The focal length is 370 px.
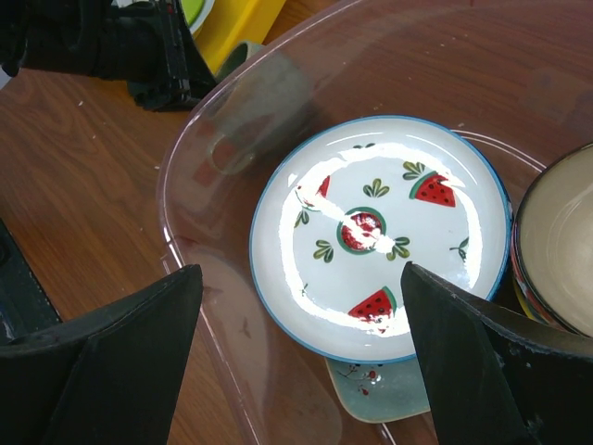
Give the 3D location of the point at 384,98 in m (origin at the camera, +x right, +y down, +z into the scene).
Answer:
(0.093, -0.149, 0.418)

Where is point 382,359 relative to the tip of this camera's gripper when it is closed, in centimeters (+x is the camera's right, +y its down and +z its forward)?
(5.5, 7.2, 10.1)

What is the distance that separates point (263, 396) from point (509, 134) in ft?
1.09

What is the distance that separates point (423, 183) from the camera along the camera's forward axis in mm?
294

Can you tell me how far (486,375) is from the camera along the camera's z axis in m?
0.08

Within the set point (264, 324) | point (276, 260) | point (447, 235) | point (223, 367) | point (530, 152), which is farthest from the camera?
point (530, 152)

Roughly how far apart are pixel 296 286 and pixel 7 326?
437 mm

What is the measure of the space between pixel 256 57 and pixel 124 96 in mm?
383

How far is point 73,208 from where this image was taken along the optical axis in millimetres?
522

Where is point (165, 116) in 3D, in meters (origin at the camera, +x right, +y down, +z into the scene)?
(-0.199, -0.161, 0.521)

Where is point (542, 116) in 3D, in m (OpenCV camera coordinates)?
(0.203, -0.095, 0.307)

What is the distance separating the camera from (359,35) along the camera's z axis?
28.5 cm

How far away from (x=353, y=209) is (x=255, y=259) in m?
0.10

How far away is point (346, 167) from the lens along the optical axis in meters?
0.33

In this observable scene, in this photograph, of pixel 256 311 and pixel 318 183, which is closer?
pixel 256 311

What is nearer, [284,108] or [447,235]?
[447,235]

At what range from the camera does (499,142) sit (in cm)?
36.0

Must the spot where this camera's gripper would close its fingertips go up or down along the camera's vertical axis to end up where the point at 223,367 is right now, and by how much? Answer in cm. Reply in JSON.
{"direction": "down", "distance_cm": 6.3}

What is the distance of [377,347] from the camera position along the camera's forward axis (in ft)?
0.85

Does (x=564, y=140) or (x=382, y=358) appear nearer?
(x=382, y=358)

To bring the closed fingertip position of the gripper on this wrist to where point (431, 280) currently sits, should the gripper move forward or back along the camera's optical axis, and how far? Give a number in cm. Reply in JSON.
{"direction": "back", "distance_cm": 3.1}

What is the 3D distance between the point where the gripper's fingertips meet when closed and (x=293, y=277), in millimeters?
162

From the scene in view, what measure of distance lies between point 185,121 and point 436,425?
0.26 meters

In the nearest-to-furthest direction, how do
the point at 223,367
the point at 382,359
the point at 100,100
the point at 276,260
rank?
the point at 223,367
the point at 382,359
the point at 276,260
the point at 100,100

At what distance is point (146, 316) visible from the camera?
9.8 cm

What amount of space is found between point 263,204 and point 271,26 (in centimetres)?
30.6

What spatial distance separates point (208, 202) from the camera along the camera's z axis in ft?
1.02
